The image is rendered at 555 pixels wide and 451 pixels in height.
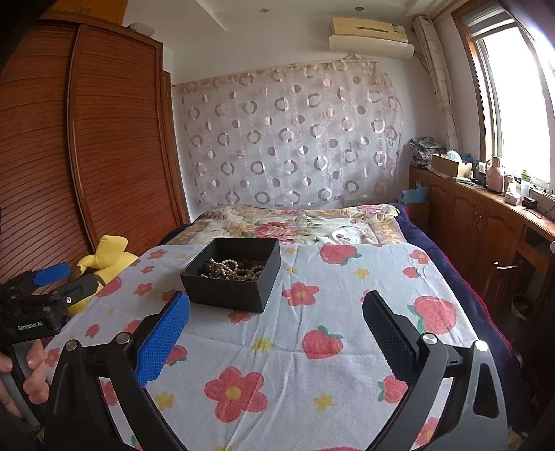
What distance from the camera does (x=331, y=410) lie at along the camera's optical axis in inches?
5.82

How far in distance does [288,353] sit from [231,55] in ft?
8.328

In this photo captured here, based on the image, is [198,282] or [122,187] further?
[122,187]

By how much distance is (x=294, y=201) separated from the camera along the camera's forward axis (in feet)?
7.268

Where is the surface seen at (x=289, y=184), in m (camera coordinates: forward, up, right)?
(2.149, 0.509, 0.129)

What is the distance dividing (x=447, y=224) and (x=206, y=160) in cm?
238.3

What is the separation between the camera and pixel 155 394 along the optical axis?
0.534ft

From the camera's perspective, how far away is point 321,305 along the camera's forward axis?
0.291 metres

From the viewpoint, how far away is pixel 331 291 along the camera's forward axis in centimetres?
31.6

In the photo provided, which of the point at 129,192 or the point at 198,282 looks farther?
the point at 129,192

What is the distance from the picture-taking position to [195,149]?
2103 mm

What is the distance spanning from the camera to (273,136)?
1.965 meters

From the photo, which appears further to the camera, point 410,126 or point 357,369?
point 410,126

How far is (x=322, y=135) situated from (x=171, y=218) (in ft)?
5.075

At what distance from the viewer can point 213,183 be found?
2252mm

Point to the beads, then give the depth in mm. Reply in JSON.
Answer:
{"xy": [231, 269], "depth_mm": 386}

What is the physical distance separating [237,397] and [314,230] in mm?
1056

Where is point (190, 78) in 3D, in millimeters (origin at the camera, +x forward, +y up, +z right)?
(1786, 1739, -958)
